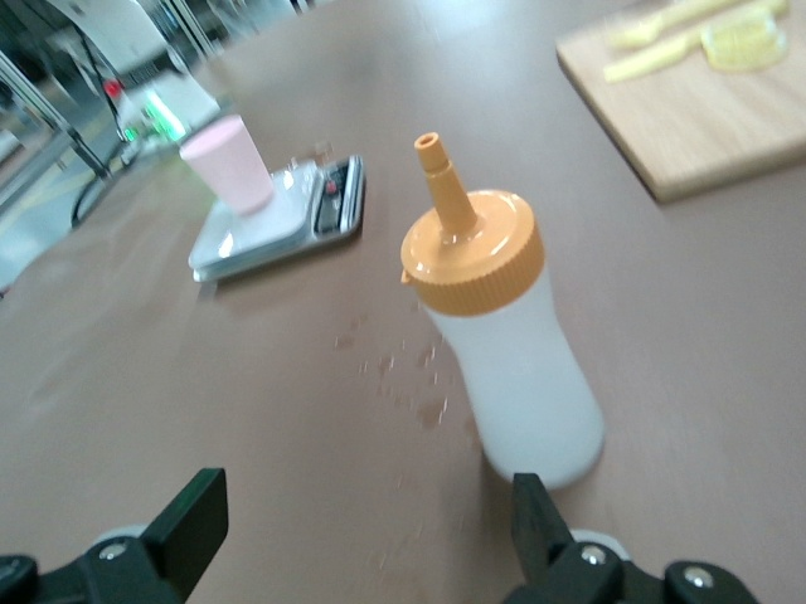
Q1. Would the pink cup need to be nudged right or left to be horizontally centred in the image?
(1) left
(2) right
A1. 2

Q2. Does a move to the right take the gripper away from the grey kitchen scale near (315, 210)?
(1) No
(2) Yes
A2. 2

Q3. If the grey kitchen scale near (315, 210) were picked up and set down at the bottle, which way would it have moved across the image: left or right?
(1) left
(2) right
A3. 2

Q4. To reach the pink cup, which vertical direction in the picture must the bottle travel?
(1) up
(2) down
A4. 1

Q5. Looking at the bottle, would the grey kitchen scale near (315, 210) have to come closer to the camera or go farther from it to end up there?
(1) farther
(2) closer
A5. 2

